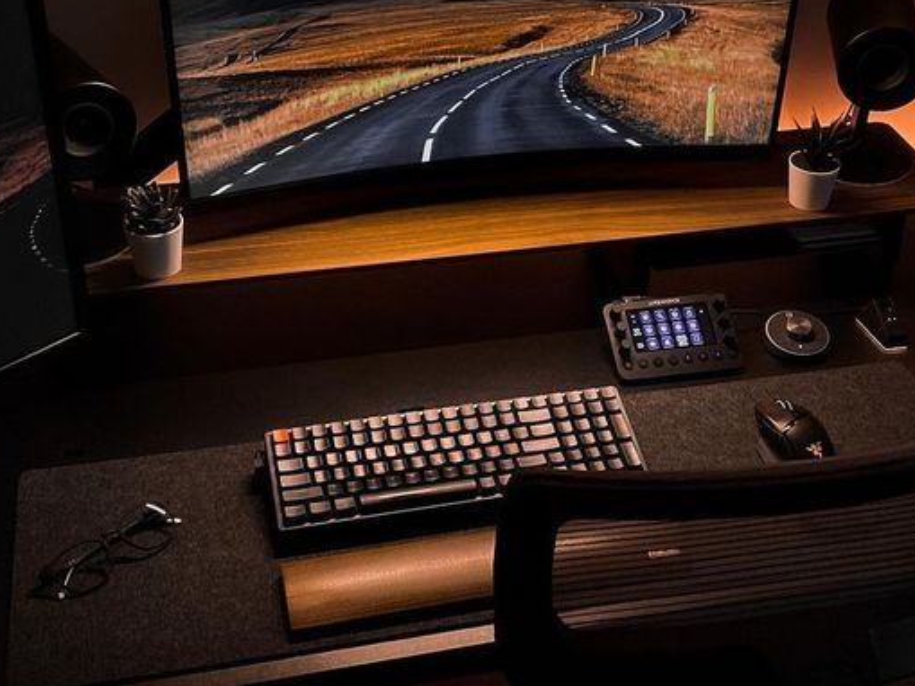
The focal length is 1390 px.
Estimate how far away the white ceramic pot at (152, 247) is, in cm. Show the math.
Opposite edges: (182, 219), (140, 279)
Real size ≈ 9.0 cm
Apparent size = √((182 - 140)² + (279 - 219)²) = 73 px
Distance = focal length · real size / apparent size = 1390 · 9.0 / 73 = 171.4 cm
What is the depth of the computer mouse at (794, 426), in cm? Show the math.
Opposite edges: (758, 432), (827, 432)
Real size ≈ 8.1 cm
Apparent size = 827 - 758 = 69 px
Distance = focal length · real size / apparent size = 1390 · 8.1 / 69 = 163.2 cm
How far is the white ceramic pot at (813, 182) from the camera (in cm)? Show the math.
Opposite edges: (798, 151), (798, 212)
Real size ≈ 8.4 cm
Apparent size = 212 - 151 = 61 px
Distance = focal length · real size / apparent size = 1390 · 8.4 / 61 = 191.4 cm
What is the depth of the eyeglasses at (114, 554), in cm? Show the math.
Opposite edges: (35, 598), (176, 515)
Real size ≈ 17.4 cm
Apparent size = √((176 - 35)² + (598 - 515)²) = 164 px
Distance = focal length · real size / apparent size = 1390 · 17.4 / 164 = 147.5 cm
